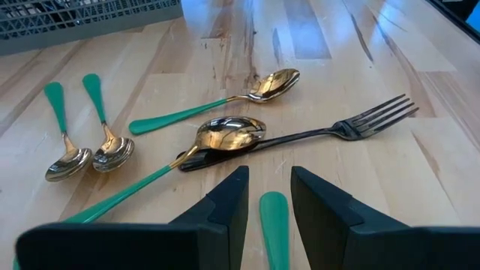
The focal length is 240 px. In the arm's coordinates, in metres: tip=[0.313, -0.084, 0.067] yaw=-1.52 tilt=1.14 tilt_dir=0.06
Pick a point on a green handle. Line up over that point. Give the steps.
Green handle: at (275, 228)
Spot straight below the gripper: (260, 241)
Gap right in the picture ≈ 0.010 m
Gap up in the picture ≈ 0.007 m
Picture right, in the arm's axes = (cos(yaw), sin(yaw)) = (cos(-1.52), sin(-1.52)) = (0.051, -0.999)
Picture up, in the arm's axes = (-sin(yaw), cos(yaw)) = (0.999, 0.051)
Move = gap right × picture right + gap up × picture up = 0.010 × (0.051, -0.999) + 0.007 × (0.999, 0.051) = (0.008, -0.010) m
New position = tip + move = (0.313, -0.084) + (0.008, -0.010) = (0.321, -0.094) m
Length of the move = √(0.008² + (-0.010)²) = 0.013 m
Lined up to begin with (within 0.02 m)? 0.013 < 0.02, so yes
